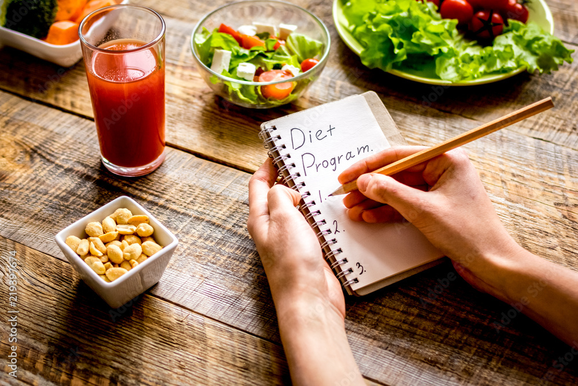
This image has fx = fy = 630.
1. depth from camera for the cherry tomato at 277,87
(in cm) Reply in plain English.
From where the picture was taken, the cherry tomato at 277,87 is about 53 centimetres away.
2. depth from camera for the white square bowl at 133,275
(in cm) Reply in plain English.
From where the picture was taken, the white square bowl at 133,275 is about 40 centimetres away.
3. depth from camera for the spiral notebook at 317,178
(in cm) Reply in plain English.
From where the picture was taken, the spiral notebook at 317,178 is about 48 centimetres away.
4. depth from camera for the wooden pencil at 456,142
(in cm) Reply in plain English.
From where the picture was taken, the wooden pencil at 456,142 is about 44 centimetres away.
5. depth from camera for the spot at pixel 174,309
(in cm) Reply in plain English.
From where the picture was taken, the spot at pixel 174,309 is about 43 centimetres away.
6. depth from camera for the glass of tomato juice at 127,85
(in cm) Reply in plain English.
From where the picture was taken, the glass of tomato juice at 127,85 is about 44 centimetres away.
